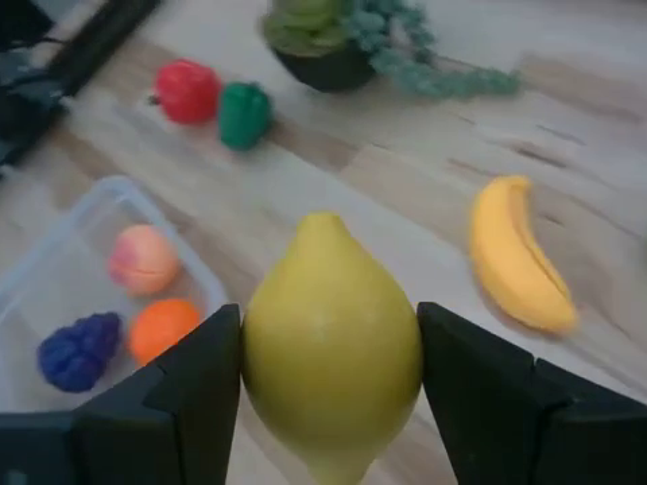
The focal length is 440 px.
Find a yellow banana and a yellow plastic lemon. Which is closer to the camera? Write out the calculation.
Yellow banana: pixel (518, 275), depth ≈ 22.7 cm
Yellow plastic lemon: pixel (332, 332), depth ≈ 8.8 cm
Depths: 8.8 < 22.7
Closer: yellow plastic lemon
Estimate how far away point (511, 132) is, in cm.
29.4
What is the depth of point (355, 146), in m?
0.34
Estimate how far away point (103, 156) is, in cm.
45.8
